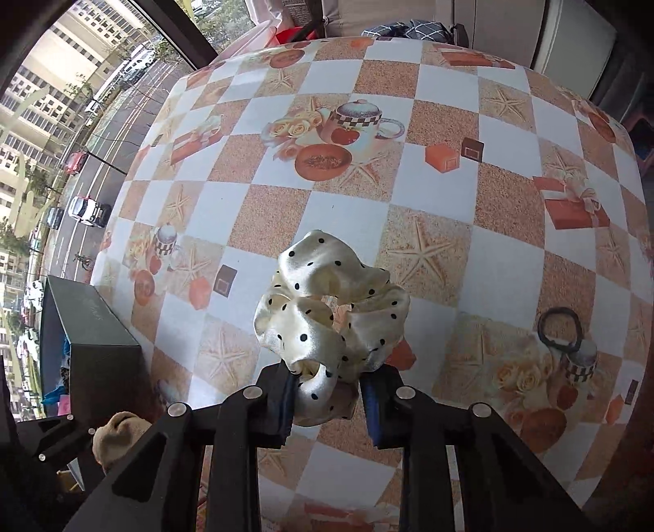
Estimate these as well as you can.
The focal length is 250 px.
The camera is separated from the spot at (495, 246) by 0.156 metres.
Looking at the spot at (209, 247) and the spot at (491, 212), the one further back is the spot at (209, 247).
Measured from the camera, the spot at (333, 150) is 0.203 metres away.
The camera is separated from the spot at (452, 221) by 0.167 metres.
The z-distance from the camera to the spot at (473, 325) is 0.152 metres.
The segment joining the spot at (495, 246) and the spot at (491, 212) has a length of 0.027 metres.
